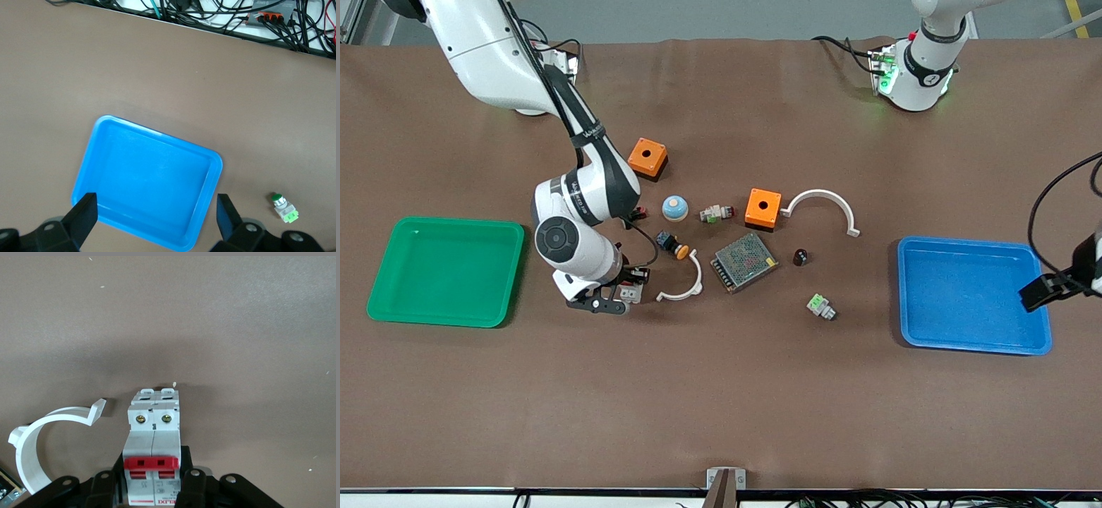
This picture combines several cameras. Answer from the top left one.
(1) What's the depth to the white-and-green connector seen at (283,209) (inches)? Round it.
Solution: 19 inches.
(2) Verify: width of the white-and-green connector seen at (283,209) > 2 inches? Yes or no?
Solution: No.
